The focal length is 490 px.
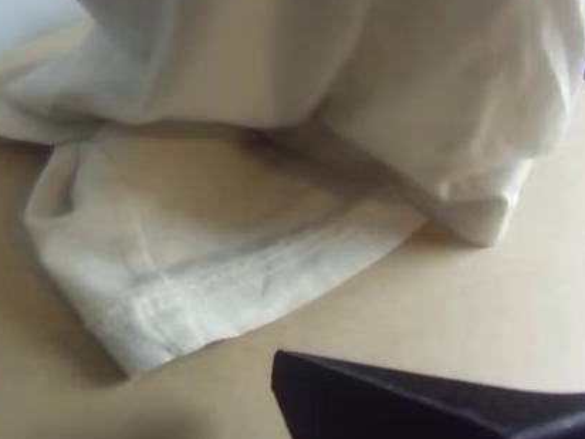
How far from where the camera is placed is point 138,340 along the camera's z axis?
13.5 centimetres

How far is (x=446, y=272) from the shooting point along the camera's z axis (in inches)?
6.87

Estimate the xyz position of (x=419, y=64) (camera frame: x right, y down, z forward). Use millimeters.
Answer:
(41, -46, 142)

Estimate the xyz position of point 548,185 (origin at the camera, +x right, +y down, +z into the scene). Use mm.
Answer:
(135, -18, 228)

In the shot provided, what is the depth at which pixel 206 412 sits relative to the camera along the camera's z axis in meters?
0.123

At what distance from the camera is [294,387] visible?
0.336 feet

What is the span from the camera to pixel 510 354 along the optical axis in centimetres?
15.1

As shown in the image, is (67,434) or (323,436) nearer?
(323,436)

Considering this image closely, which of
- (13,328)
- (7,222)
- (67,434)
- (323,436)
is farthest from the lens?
(7,222)

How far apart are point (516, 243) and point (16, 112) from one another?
242mm

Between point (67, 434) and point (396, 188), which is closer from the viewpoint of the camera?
point (67, 434)

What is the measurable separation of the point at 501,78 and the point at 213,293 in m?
0.113

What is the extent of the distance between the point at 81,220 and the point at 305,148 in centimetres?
9.9

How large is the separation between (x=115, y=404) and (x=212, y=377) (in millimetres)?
28

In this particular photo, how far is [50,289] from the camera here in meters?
0.145

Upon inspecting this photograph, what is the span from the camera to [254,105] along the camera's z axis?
163mm

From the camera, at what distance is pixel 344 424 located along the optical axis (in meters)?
0.083
